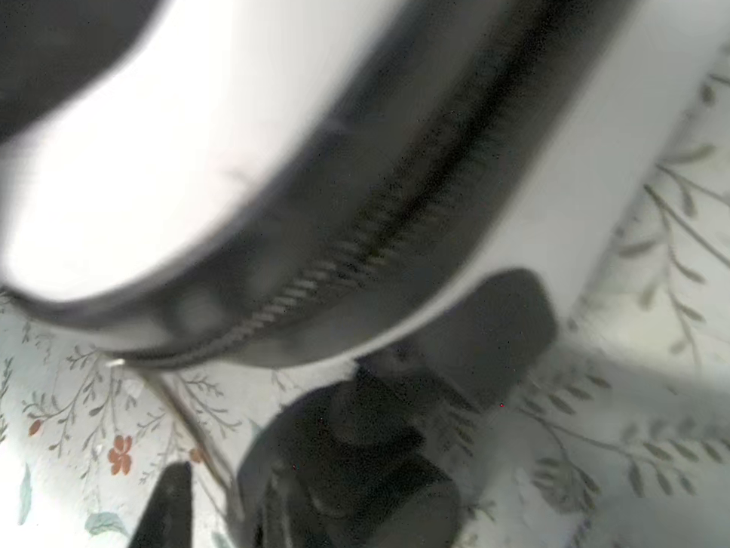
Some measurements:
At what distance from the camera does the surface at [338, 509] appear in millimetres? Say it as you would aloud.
one hundred thirty millimetres
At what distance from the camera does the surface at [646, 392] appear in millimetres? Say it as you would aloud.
one hundred seventy-six millimetres
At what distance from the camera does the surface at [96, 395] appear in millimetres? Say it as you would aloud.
two hundred sixty-one millimetres
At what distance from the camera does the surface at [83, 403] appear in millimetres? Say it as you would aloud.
two hundred sixty-four millimetres
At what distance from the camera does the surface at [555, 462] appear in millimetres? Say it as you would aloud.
one hundred seventy-eight millimetres
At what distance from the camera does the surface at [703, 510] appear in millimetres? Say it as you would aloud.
one hundred sixty-three millimetres
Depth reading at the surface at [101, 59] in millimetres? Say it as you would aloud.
forty-seven millimetres
